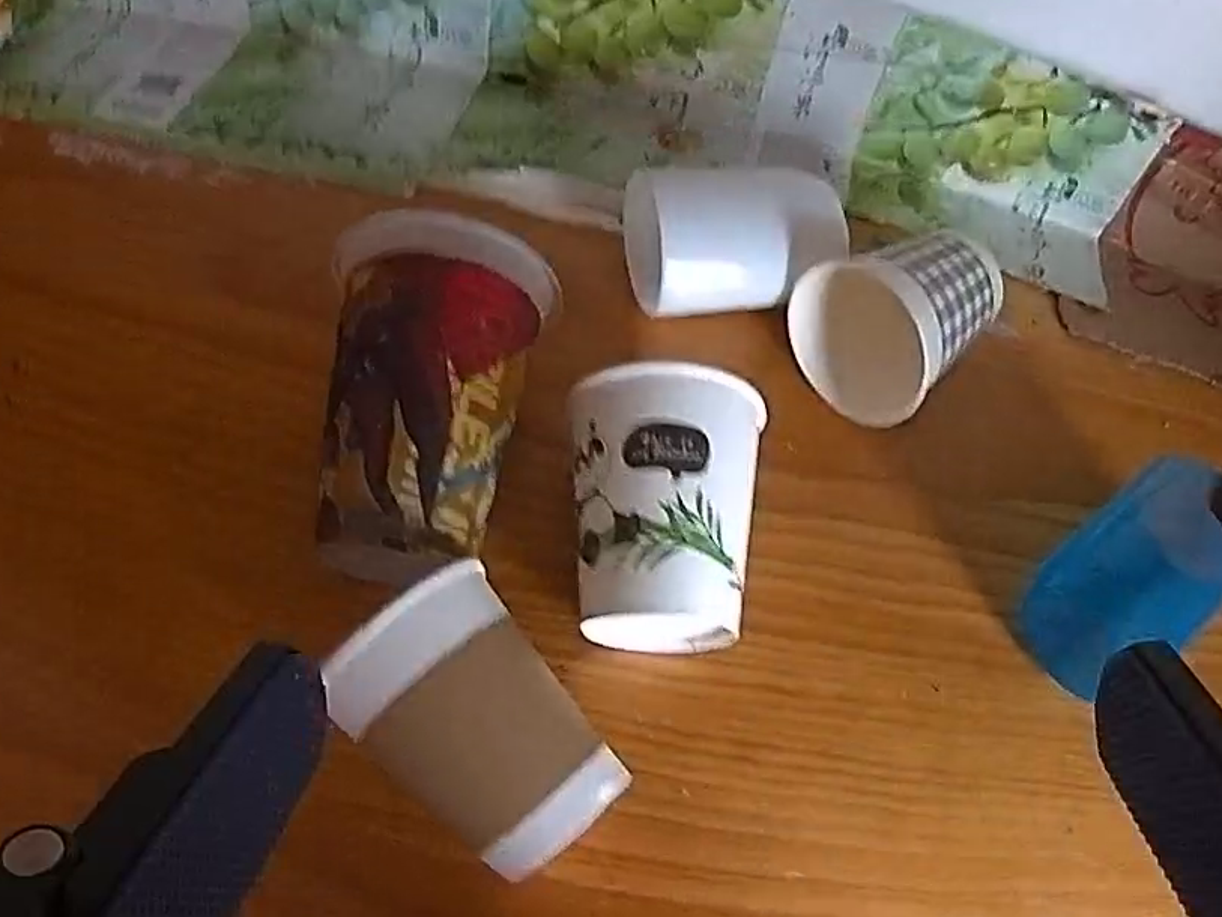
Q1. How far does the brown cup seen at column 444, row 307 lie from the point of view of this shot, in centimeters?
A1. Roughly 30.0cm

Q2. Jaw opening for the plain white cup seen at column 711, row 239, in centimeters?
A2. Roughly 6.1cm

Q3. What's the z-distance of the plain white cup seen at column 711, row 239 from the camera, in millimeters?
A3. Roughly 377mm

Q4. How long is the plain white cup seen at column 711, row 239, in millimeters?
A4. Roughly 98mm

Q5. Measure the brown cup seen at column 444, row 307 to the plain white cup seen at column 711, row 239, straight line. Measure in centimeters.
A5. Roughly 12.3cm

